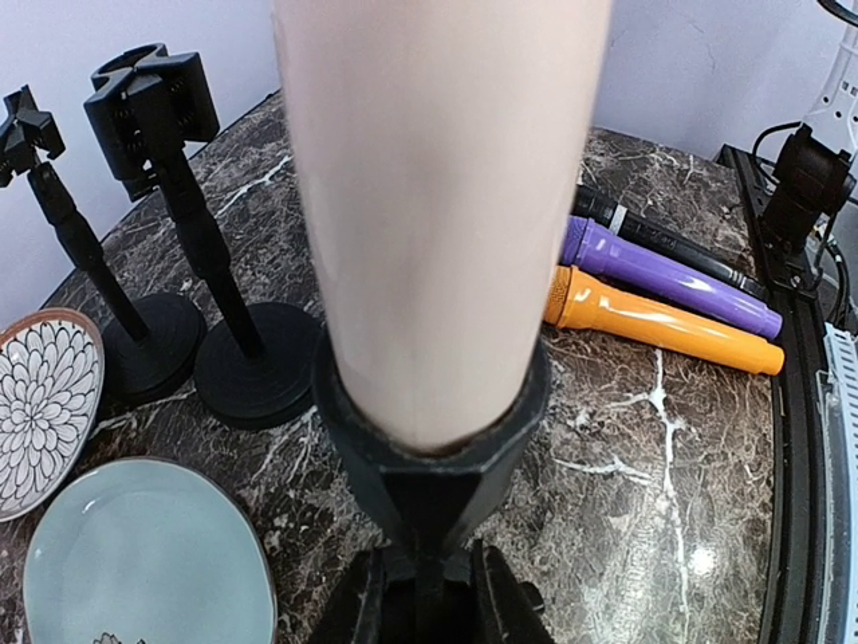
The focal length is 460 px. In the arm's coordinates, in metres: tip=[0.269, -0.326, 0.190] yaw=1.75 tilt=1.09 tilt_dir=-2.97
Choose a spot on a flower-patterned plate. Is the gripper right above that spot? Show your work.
Flower-patterned plate: at (51, 354)
Going straight down, the gripper lands at: (428, 567)
Error right in the picture ~ -0.346 m
Error up in the picture ~ 0.175 m
Picture right, in the arm's axes = (cos(yaw), sin(yaw)) = (cos(1.75), sin(1.75)) = (-0.178, 0.984)
Picture up, in the arm's axes = (-sin(yaw), cos(yaw)) = (-0.984, -0.178)
Move = error right * picture right + error up * picture up = -0.346 * (-0.178, 0.984) + 0.175 * (-0.984, -0.178) = (-0.111, -0.372) m
Goal = tip + move = (0.269, -0.326) + (-0.111, -0.372) = (0.158, -0.698) m
Distance to move = sqrt((-0.111)**2 + (-0.372)**2) = 0.388 m
Lined up (within 0.02 m)? 0.388 >= 0.02, so no
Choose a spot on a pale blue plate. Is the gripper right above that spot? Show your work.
Pale blue plate: at (144, 556)
Going straight down, the gripper lands at: (428, 567)
Error right in the picture ~ -0.186 m
Error up in the picture ~ 0.016 m
Picture right, in the arm's axes = (cos(yaw), sin(yaw)) = (cos(1.75), sin(1.75)) = (-0.178, 0.984)
Picture up, in the arm's axes = (-sin(yaw), cos(yaw)) = (-0.984, -0.178)
Move = error right * picture right + error up * picture up = -0.186 * (-0.178, 0.984) + 0.016 * (-0.984, -0.178) = (0.017, -0.186) m
Goal = tip + move = (0.269, -0.326) + (0.017, -0.186) = (0.286, -0.512) m
Distance to move = sqrt(0.017**2 + (-0.186)**2) = 0.187 m
Lined up (within 0.02 m)? 0.187 >= 0.02, so no
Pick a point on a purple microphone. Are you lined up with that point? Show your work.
Purple microphone: at (594, 248)
Going straight down, the gripper lands at: (428, 567)
Error right in the picture ~ 0.143 m
Error up in the picture ~ 0.256 m
Picture right, in the arm's axes = (cos(yaw), sin(yaw)) = (cos(1.75), sin(1.75)) = (-0.178, 0.984)
Picture up, in the arm's axes = (-sin(yaw), cos(yaw)) = (-0.984, -0.178)
Move = error right * picture right + error up * picture up = 0.143 * (-0.178, 0.984) + 0.256 * (-0.984, -0.178) = (-0.277, 0.095) m
Goal = tip + move = (0.269, -0.326) + (-0.277, 0.095) = (-0.008, -0.231) m
Distance to move = sqrt((-0.277)**2 + 0.095**2) = 0.293 m
Lined up (within 0.02 m)? 0.293 >= 0.02, so no
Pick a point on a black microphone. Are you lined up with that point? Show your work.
Black microphone: at (591, 204)
Going straight down, the gripper lands at: (428, 567)
Error right in the picture ~ 0.158 m
Error up in the picture ~ 0.315 m
Picture right, in the arm's axes = (cos(yaw), sin(yaw)) = (cos(1.75), sin(1.75)) = (-0.178, 0.984)
Picture up, in the arm's axes = (-sin(yaw), cos(yaw)) = (-0.984, -0.178)
Move = error right * picture right + error up * picture up = 0.158 * (-0.178, 0.984) + 0.315 * (-0.984, -0.178) = (-0.338, 0.099) m
Goal = tip + move = (0.269, -0.326) + (-0.338, 0.099) = (-0.069, -0.227) m
Distance to move = sqrt((-0.338)**2 + 0.099**2) = 0.352 m
Lined up (within 0.02 m)? 0.352 >= 0.02, so no
